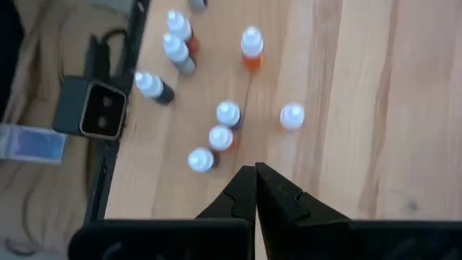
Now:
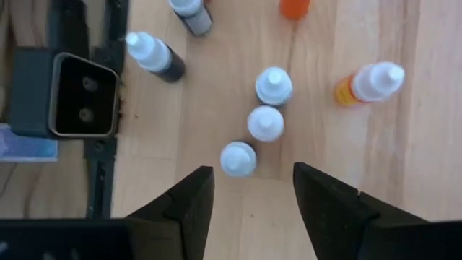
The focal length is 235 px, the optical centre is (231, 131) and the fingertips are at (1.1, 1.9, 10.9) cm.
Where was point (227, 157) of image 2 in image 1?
[192, 158]
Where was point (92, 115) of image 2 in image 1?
[106, 122]
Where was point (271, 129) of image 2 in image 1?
[223, 141]
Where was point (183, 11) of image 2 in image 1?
[176, 59]
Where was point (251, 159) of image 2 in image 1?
[209, 161]
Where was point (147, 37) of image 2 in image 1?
[149, 76]
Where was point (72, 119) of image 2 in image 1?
[93, 124]
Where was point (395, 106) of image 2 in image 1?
[316, 134]
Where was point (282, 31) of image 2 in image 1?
[243, 77]
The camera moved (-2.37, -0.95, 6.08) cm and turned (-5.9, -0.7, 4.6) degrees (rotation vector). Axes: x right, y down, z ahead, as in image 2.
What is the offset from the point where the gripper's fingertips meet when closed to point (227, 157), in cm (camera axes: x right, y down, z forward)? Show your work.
In image 1: (192, 158)
Lens distortion: small
Corrected for the turn = (192, 158) rotated by (5.9, 0.7, -4.6) degrees = (197, 137)
Parallax in x = 197 - 227 = -30 px
Pixels from centre = 197 - 231 = -34 px
Depth = (focal length * move right - pixels from centre * move ahead) / parallax = (235 * (-2.37) - (-34) * 6.08) / (-30) = (-556.95 - (-206.72)) / (-30) = -350.23 / (-30) = 11.7 cm
Right of the camera = (x - centre x) * depth / focal length = (227 - 231) * 11.7 / 235 = -0.2 cm
Down from the camera = (y - centre y) * depth / focal length = (157 - 131) * 11.7 / 235 = 1.3 cm
Offset = (right, down, depth) - fingertips = (-0.2, 1.3, 11.7) - (1.1, 1.9, 10.9) = (-1.3, -0.6, 0.8) cm
Between the fingers? maybe
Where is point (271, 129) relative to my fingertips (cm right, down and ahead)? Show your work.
In image 1: (223, 141)
Lens distortion: small
Corrected for the turn = (223, 141) rotated by (5.9, 0.7, -4.6) degrees = (226, 117)
Parallax in x = 226 - 271 = -45 px
Pixels from centre = 226 - 231 = -5 px
Depth = (focal length * move right - pixels from centre * move ahead) / parallax = (235 * (-2.37) - (-5) * 6.08) / (-45) = (-556.95 - (-30.4)) / (-45) = -526.55 / (-45) = 11.7 cm
Right of the camera = (x - centre x) * depth / focal length = (271 - 231) * 11.7 / 235 = 2.0 cm
Down from the camera = (y - centre y) * depth / focal length = (129 - 131) * 11.7 / 235 = -0.1 cm
Offset = (right, down, depth) - fingertips = (2.0, -0.1, 11.7) - (1.1, 1.9, 10.9) = (0.9, -2.0, 0.8) cm
Between the fingers? maybe
